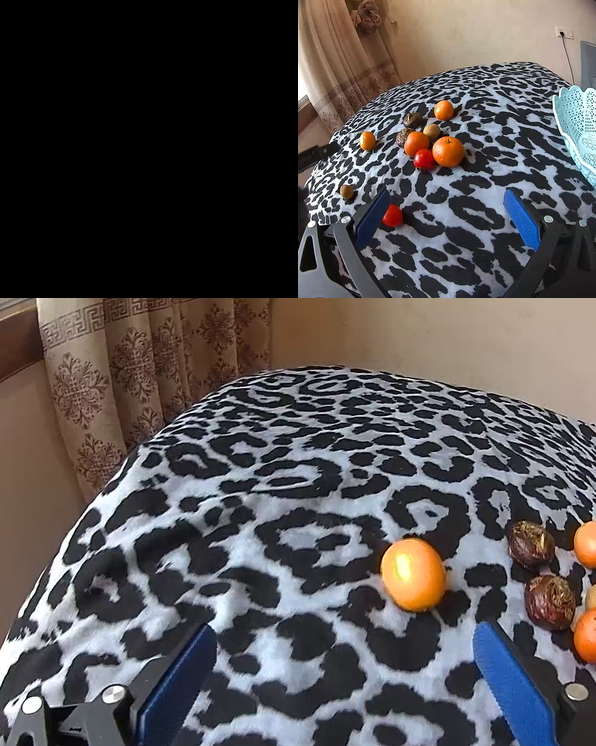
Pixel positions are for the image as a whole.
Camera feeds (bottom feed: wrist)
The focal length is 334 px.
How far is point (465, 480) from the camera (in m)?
0.284
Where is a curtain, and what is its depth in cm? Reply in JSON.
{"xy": [148, 334], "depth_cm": 44.2}
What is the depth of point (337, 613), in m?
0.190
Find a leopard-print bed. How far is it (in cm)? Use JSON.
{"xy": [294, 508], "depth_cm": 23.9}
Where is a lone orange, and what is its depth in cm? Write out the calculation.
Location: (413, 574)
Edge pixels: (403, 538), (424, 610)
Size in pixels = sqrt((424 - 403)^2 + (610 - 538)^2) = 75 px
Real size: about 4.4 cm
Distance = focal length * real size / size in pixels = 334 * 4.4 / 75 = 19.6 cm
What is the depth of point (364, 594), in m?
0.201
